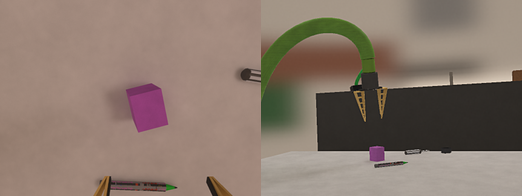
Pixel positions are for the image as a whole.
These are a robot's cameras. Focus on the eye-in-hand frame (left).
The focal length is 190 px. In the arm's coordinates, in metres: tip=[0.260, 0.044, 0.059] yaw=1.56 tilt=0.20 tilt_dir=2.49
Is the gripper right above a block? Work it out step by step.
Block: at (147, 107)
Spot straight below the gripper: (130, 113)
Error right in the image ≈ 0.014 m
Error up in the image ≈ 0.022 m
Image right, in the arm's axes = (cos(yaw), sin(yaw)) = (cos(1.56), sin(1.56)) = (0.011, 1.000)
Image up, in the arm's axes = (-sin(yaw), cos(yaw)) = (-1.000, 0.011)
Move = error right * image right + error up * image up = 0.014 * (0.011, 1.000) + 0.022 * (-1.000, 0.011) = (-0.022, 0.014) m
Goal = tip + move = (0.260, 0.044) + (-0.022, 0.014) = (0.238, 0.058) m
Length of the move = sqrt((-0.022)^2 + 0.014^2) = 0.026 m
Lined up (within 0.02 m)? 0.026 >= 0.02, so no
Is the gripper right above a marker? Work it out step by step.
Marker: at (140, 186)
Spot straight below the gripper: (130, 113)
Error right in the image ≈ 0.013 m
Error up in the image ≈ -0.111 m
Image right, in the arm's axes = (cos(yaw), sin(yaw)) = (cos(1.56), sin(1.56)) = (0.011, 1.000)
Image up, in the arm's axes = (-sin(yaw), cos(yaw)) = (-1.000, 0.011)
Move = error right * image right + error up * image up = 0.013 * (0.011, 1.000) + (-0.111) * (-1.000, 0.011) = (0.111, 0.012) m
Goal = tip + move = (0.260, 0.044) + (0.111, 0.012) = (0.371, 0.056) m
Length of the move = sqrt(0.111^2 + 0.012^2) = 0.112 m
Lined up (within 0.02 m)? 0.112 >= 0.02, so no
